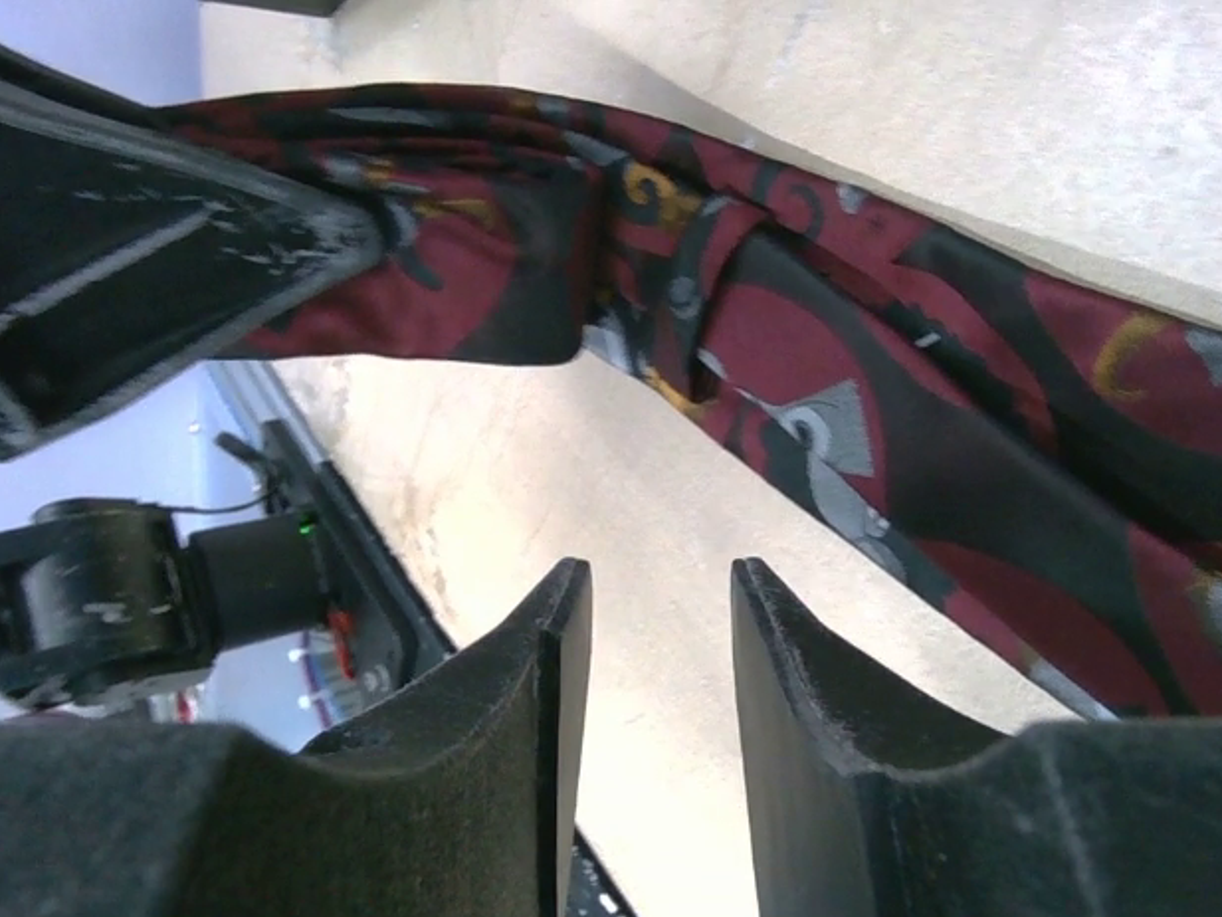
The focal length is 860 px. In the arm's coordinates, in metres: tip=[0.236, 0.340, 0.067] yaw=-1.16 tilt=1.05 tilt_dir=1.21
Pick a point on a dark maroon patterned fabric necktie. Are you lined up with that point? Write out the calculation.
Dark maroon patterned fabric necktie: pixel (1181, 506)
Spot straight below the gripper: (846, 523)
Error right in the image ~ 0.060 m
Error up in the image ~ 0.015 m
Image right, in the arm's axes = (cos(yaw), sin(yaw)) = (cos(-1.16), sin(-1.16)) = (0.399, -0.917)
Image up, in the arm's axes = (-sin(yaw), cos(yaw)) = (0.917, 0.399)
Move = error right * image right + error up * image up = 0.060 * (0.399, -0.917) + 0.015 * (0.917, 0.399) = (0.038, -0.049) m
Target = tip + move = (0.236, 0.340) + (0.038, -0.049) = (0.274, 0.291) m
Distance to move = sqrt(0.038**2 + (-0.049)**2) = 0.062 m
Lined up (within 0.02 m)? 0.062 >= 0.02, so no
